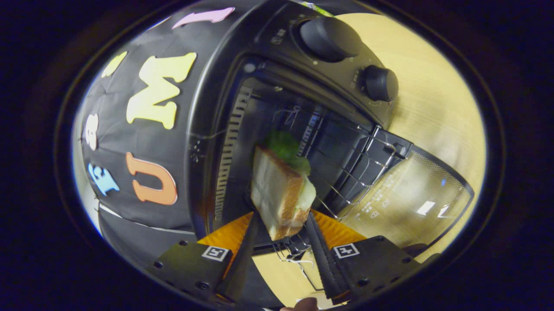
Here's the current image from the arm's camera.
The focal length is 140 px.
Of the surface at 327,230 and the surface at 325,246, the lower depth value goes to the surface at 325,246.
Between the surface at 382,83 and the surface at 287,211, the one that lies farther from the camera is the surface at 287,211.
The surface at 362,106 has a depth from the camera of 9.4 centimetres.
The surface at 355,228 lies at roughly 14.6 centimetres from the camera.
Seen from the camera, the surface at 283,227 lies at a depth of 11.2 centimetres.
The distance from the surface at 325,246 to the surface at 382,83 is 13.8 centimetres.
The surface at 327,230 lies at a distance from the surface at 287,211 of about 3.9 centimetres.
